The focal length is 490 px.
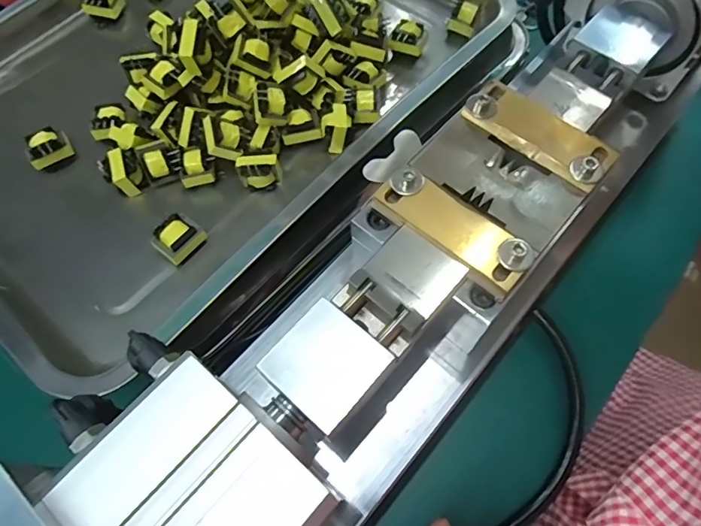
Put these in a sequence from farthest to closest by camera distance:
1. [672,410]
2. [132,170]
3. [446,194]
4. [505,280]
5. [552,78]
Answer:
[672,410], [132,170], [552,78], [446,194], [505,280]

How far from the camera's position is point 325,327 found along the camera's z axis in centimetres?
20.2

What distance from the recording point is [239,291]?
305 mm

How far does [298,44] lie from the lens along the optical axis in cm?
32.9

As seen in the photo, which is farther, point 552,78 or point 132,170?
point 132,170

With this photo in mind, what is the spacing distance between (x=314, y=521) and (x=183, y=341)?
0.484 feet

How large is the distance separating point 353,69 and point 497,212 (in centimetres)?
15.7

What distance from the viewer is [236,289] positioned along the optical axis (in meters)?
0.305

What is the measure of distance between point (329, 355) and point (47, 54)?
339 millimetres

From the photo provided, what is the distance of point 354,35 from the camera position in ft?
1.088

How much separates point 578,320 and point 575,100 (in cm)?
13.9

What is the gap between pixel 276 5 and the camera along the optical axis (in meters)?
0.317

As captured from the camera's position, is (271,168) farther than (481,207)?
Yes

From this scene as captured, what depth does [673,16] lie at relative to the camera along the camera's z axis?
0.936ft

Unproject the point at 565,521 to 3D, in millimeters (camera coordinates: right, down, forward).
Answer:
(137, 165, 314)

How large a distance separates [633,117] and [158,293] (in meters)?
0.329

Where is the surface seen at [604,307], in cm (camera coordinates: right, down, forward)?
(16.4, 2.9, 31.9)

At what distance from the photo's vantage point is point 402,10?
385 mm

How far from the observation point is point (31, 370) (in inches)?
9.48

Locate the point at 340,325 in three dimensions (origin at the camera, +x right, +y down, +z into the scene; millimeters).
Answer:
(-4, 26, 203)

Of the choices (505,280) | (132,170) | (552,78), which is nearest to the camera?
(505,280)

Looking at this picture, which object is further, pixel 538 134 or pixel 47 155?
pixel 47 155
